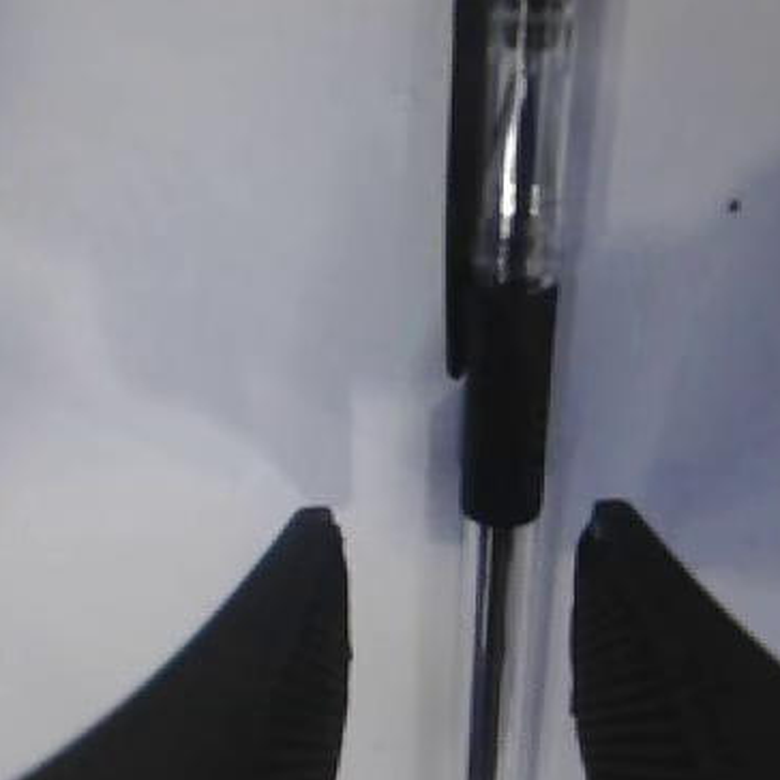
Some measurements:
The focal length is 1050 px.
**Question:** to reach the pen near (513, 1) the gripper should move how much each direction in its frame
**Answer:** right 7 mm, up 58 mm, forward 10 mm

